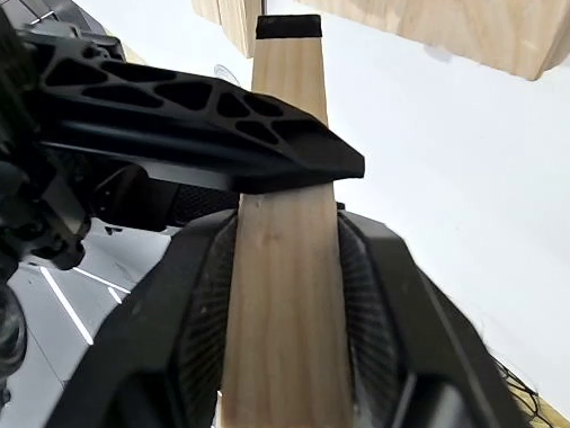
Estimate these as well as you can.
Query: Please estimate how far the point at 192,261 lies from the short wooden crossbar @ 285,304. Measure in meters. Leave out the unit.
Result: 0.028
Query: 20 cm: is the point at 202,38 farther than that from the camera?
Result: Yes
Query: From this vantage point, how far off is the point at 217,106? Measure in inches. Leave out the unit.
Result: 3.9
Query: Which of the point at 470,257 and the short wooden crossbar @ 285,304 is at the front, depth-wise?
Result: short wooden crossbar @ 285,304
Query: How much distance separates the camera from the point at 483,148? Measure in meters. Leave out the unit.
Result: 0.212
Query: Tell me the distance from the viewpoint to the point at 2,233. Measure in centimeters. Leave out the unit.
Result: 13.2
